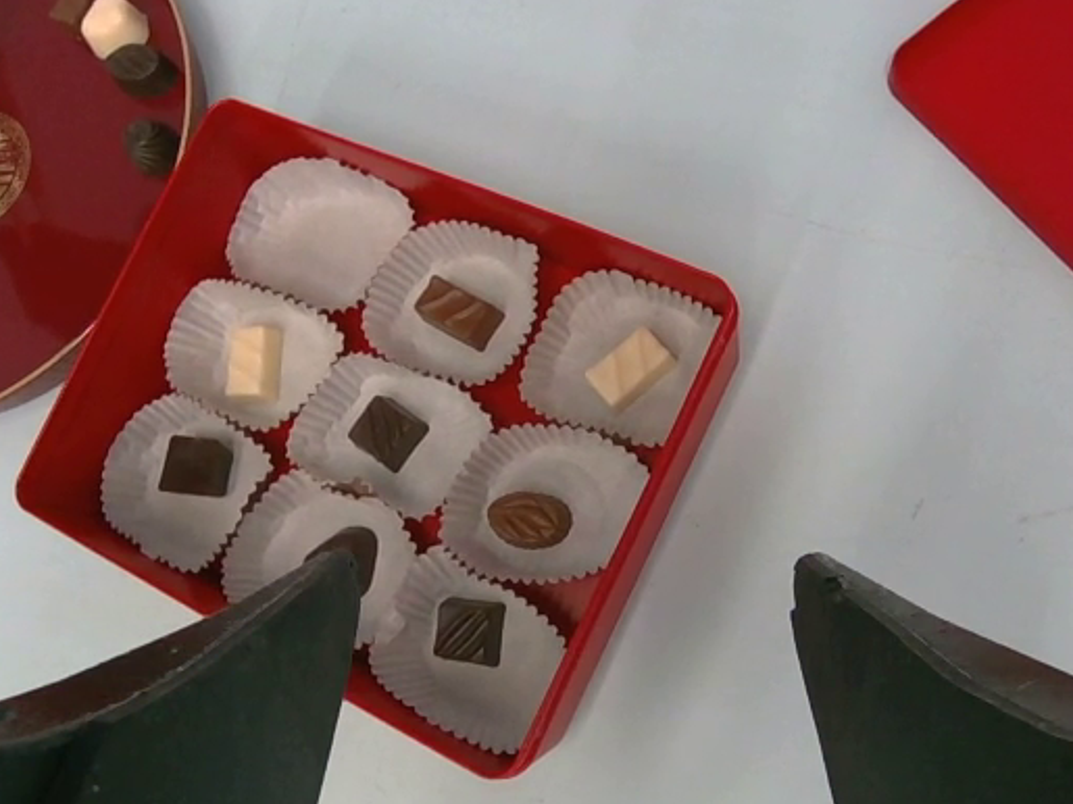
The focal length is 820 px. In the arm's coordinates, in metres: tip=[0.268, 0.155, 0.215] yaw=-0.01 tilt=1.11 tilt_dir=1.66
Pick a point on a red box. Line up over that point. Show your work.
Red box: pixel (242, 138)
Going straight down, the gripper lands at: (674, 615)
Error right in the picture ≈ -0.180 m
Error up in the picture ≈ 0.210 m
Picture right, in the arm's axes = (cos(yaw), sin(yaw)) = (cos(-0.01), sin(-0.01)) = (1.000, -0.010)
Picture up, in the arm's axes = (-sin(yaw), cos(yaw)) = (0.010, 1.000)
Move = error right * picture right + error up * picture up = -0.180 * (1.000, -0.010) + 0.210 * (0.010, 1.000) = (-0.178, 0.212) m
New position = tip + move = (0.268, 0.155) + (-0.178, 0.212) = (0.090, 0.367) m
Length of the move = sqrt((-0.178)^2 + 0.212^2) = 0.277 m
Lined up to begin with (within 0.02 m)? 0.277 >= 0.02, so no
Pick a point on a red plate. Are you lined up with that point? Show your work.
Red plate: pixel (30, 242)
Going straight down, the gripper lands at: (674, 615)
Error right in the picture ≈ -0.334 m
Error up in the picture ≈ 0.200 m
Picture right, in the arm's axes = (cos(yaw), sin(yaw)) = (cos(-0.01), sin(-0.01)) = (1.000, -0.010)
Picture up, in the arm's axes = (-sin(yaw), cos(yaw)) = (0.010, 1.000)
Move = error right * picture right + error up * picture up = -0.334 * (1.000, -0.010) + 0.200 * (0.010, 1.000) = (-0.332, 0.203) m
New position = tip + move = (0.268, 0.155) + (-0.332, 0.203) = (-0.064, 0.358) m
Length of the move = sqrt((-0.332)^2 + 0.203^2) = 0.389 m
Lined up (within 0.02 m)? 0.389 >= 0.02, so no
